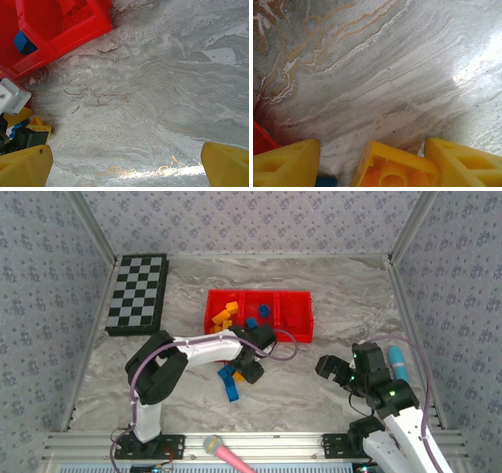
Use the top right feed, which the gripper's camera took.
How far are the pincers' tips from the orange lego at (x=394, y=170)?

2 cm from the fingertips.

